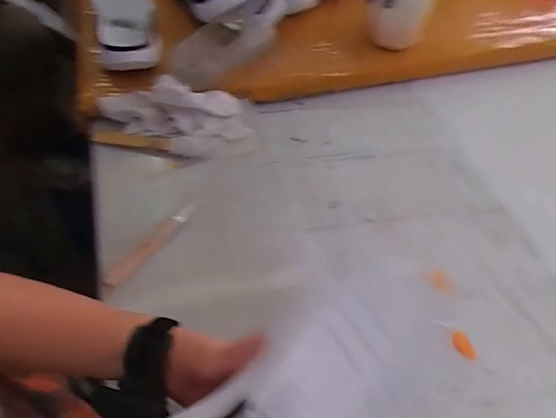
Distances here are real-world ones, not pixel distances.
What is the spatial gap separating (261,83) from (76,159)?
625 millimetres

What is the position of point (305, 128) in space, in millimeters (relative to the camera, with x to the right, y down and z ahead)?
(47, -135, 756)

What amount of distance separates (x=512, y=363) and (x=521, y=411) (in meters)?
0.052

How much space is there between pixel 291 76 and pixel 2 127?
75.9 cm

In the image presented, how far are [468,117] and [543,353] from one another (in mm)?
388

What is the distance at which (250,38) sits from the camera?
75.4cm

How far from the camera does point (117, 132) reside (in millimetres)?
700

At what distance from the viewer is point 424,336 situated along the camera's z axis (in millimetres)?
366

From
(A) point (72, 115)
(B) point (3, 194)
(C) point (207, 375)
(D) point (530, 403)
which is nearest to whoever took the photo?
(C) point (207, 375)

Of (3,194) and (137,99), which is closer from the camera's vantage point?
(137,99)

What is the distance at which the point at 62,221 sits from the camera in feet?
4.182

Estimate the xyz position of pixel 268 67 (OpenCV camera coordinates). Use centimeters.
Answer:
(-1.7, -24.5, 78.2)

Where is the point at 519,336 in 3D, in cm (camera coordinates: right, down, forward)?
(28.8, 15.1, 53.8)

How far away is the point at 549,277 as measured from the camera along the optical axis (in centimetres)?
56.5

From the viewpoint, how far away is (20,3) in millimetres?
885

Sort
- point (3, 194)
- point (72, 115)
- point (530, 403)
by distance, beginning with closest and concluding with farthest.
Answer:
point (530, 403) → point (72, 115) → point (3, 194)

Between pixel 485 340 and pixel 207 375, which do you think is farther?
pixel 485 340

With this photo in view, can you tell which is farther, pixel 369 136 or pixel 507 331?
pixel 369 136

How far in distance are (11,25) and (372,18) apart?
2.378 ft

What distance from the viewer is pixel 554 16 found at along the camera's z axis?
3.312 feet

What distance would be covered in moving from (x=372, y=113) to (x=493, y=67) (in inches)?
12.07

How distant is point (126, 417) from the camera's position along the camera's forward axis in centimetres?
38.3

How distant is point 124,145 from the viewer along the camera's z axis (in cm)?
68.7
